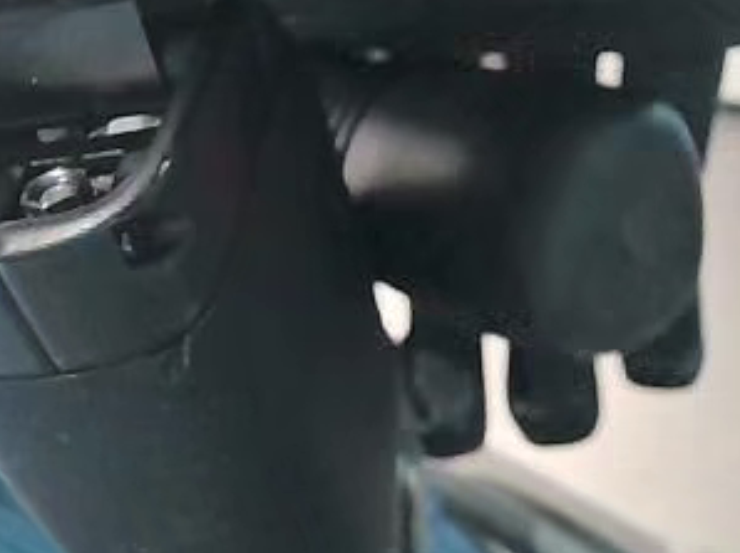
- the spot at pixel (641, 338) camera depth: 3.8in.
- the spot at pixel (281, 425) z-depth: 3.0in.
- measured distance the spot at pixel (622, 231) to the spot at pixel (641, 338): 0.7in.
